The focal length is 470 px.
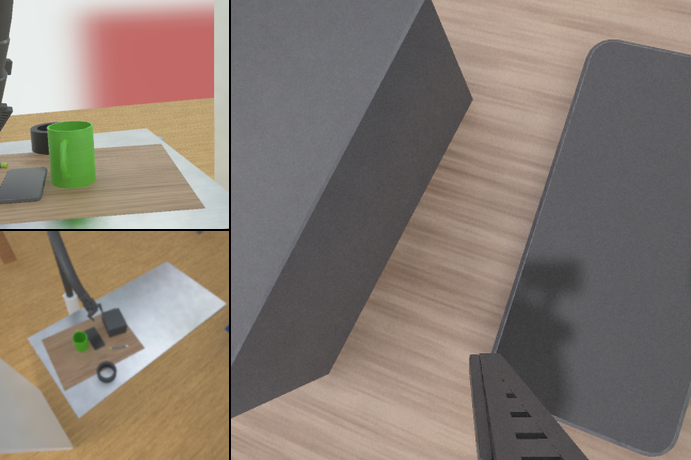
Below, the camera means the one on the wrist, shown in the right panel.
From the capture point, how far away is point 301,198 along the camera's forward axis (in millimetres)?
128

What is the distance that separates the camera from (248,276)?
0.423 feet

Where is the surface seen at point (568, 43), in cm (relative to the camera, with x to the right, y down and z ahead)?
(4.7, -8.1, 20.3)

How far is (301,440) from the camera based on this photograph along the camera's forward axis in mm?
208

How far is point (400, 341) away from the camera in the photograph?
0.204 metres

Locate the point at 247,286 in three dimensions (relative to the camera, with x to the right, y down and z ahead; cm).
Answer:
(-5.9, 1.6, 12.9)

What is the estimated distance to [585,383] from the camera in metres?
0.181

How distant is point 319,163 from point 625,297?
0.404 feet

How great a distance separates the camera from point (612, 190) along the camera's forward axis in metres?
0.186

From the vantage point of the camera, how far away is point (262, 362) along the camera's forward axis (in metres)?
0.144

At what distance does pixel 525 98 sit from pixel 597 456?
0.149 m

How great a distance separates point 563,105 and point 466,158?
0.156ft

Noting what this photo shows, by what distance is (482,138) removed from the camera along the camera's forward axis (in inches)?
8.11

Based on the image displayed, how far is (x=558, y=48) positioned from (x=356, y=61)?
10.8cm

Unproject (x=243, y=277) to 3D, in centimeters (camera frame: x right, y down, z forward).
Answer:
(-6.0, 1.3, 12.9)

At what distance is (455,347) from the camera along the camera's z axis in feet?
0.655
